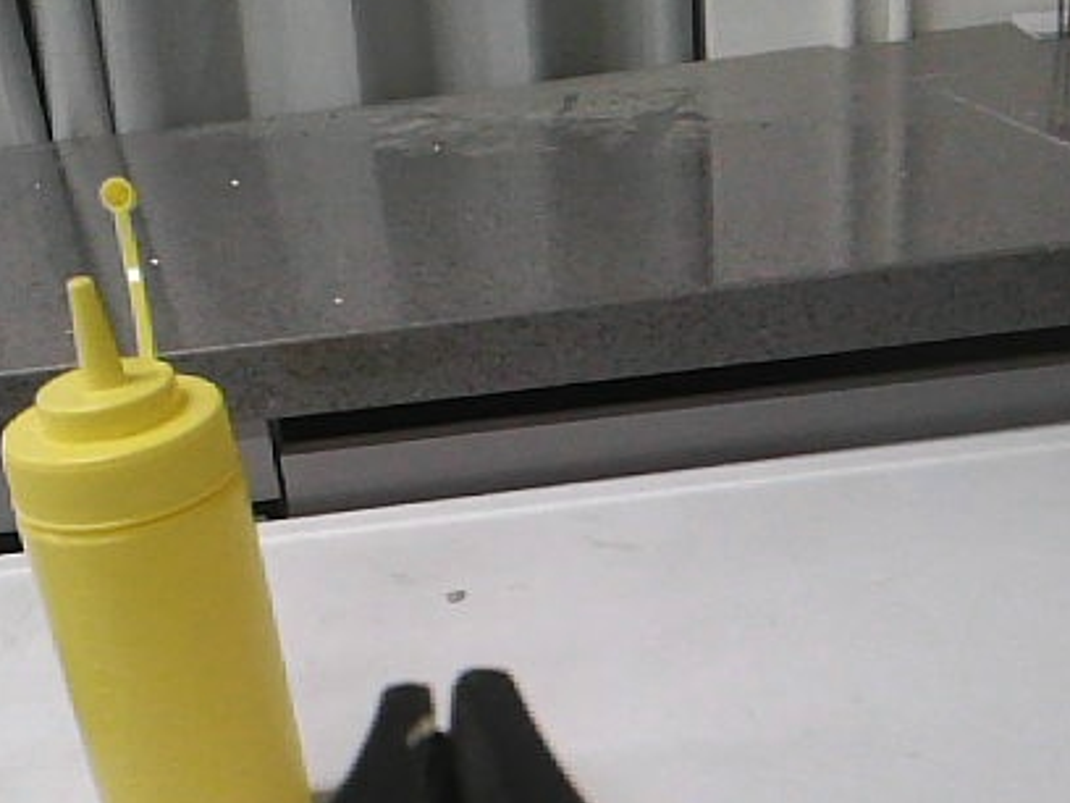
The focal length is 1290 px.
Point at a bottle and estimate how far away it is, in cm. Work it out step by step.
Position in the image: (121, 463)
Opposite edges: (41, 592), (256, 533)
Apparent span = sqrt((256 - 41)^2 + (592 - 533)^2) = 223 px
Actual span: about 5.9 cm
Distance = focal length * actual span / apparent span = 1290 * 5.9 / 223 = 34.1 cm
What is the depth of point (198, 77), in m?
1.174
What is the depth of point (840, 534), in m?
0.563
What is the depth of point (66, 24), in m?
1.117
